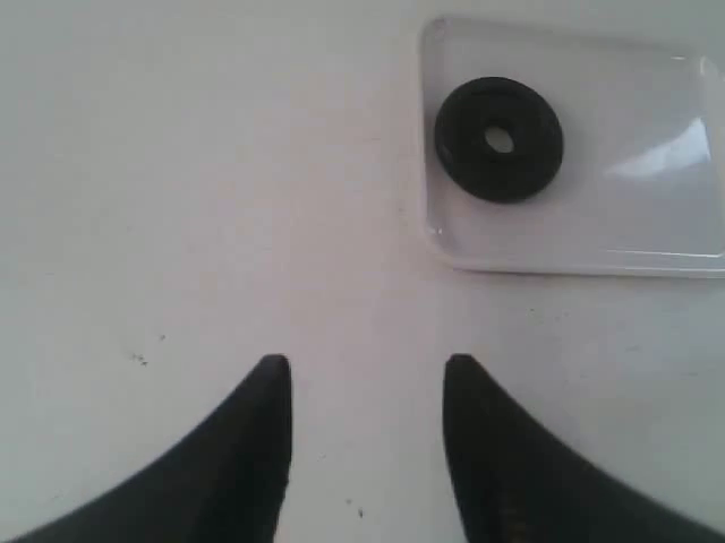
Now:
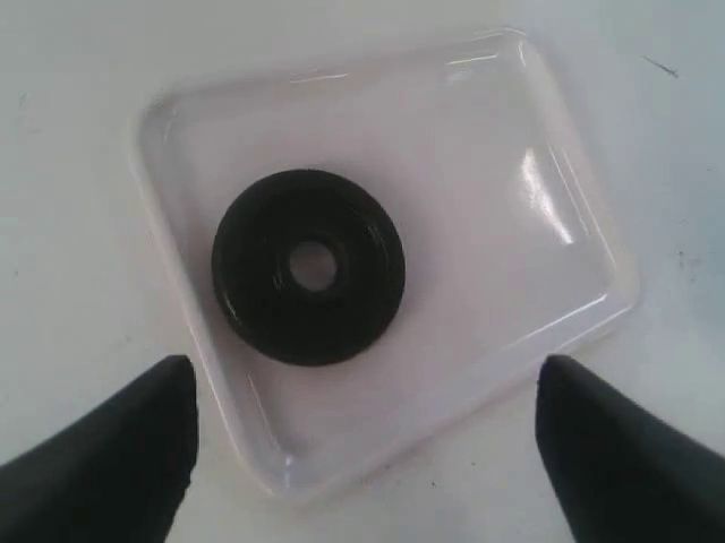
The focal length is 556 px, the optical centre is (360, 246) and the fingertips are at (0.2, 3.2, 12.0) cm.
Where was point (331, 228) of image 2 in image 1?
[518, 120]
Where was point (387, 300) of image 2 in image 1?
[543, 177]
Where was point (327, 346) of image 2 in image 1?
[493, 187]
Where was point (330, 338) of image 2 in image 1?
[496, 184]
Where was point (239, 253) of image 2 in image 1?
[456, 113]
